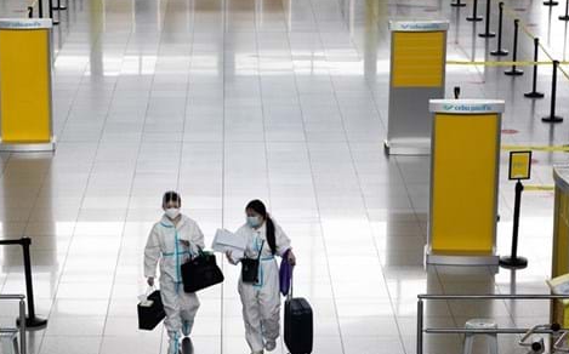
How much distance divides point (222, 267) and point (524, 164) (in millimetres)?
2778

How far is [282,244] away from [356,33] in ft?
44.1

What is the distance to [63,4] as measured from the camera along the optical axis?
26.2 m

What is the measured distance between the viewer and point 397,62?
16.5 meters

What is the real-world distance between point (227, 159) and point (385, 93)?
398 centimetres

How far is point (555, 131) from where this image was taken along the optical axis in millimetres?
17727

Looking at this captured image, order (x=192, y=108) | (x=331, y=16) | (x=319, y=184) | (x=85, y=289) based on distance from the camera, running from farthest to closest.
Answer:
(x=331, y=16)
(x=192, y=108)
(x=319, y=184)
(x=85, y=289)

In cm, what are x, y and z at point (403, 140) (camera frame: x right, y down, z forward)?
(130, -40, 1662)

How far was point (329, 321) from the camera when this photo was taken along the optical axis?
11.7m

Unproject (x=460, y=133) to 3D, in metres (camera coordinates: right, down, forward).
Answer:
(1.51, -0.37, 13.14)

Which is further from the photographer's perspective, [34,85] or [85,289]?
[34,85]

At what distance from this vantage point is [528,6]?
26429 mm

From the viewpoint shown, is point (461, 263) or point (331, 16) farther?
point (331, 16)

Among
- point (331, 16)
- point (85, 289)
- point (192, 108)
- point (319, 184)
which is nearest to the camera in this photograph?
point (85, 289)

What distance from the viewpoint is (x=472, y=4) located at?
26.3 metres

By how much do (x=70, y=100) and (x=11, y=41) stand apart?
2734 mm

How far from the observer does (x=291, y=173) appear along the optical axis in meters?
15.8

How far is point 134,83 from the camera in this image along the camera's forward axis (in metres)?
20.2

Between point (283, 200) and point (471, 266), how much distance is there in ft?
7.93

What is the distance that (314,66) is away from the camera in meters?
21.4

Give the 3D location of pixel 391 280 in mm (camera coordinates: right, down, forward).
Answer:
(892, 868, 12691)

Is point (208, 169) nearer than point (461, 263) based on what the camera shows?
No

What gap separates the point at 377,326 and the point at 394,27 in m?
5.65
